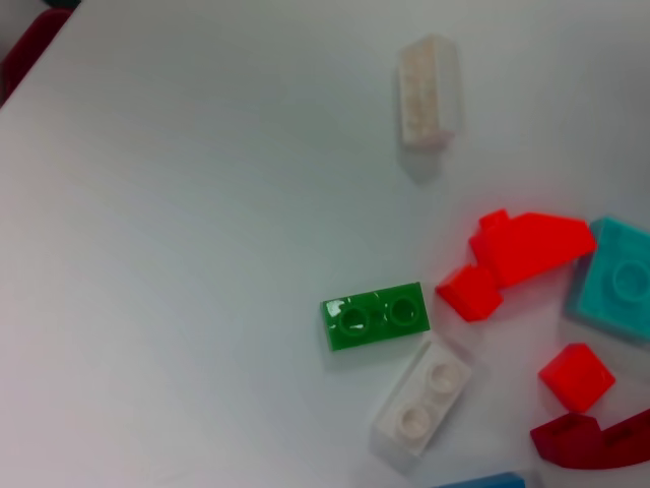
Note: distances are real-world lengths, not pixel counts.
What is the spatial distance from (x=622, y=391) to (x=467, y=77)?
0.12 metres

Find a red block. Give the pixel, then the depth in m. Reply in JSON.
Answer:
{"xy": [518, 255], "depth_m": 0.190}

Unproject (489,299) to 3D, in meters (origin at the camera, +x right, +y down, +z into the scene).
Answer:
(0.049, 0.016, 0.189)

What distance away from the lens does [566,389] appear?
7.49 inches

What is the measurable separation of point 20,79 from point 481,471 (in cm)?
19.0

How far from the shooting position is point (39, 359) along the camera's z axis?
18.4 centimetres

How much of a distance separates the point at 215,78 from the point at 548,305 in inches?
5.18

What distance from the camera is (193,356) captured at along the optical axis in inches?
7.41

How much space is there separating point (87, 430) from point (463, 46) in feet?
0.56

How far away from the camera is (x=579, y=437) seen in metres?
0.18

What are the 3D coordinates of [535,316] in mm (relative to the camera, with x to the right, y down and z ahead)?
(66, 22, 201)

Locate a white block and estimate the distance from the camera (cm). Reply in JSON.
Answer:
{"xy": [420, 397], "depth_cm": 18.5}

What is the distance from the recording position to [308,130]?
20.3 cm

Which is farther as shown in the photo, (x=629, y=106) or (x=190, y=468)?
(x=629, y=106)

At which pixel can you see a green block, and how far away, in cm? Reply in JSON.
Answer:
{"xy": [377, 315], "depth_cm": 18.9}

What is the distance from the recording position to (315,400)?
190mm

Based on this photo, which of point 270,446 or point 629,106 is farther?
point 629,106

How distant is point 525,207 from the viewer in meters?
0.21

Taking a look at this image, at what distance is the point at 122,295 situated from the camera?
18.9 cm
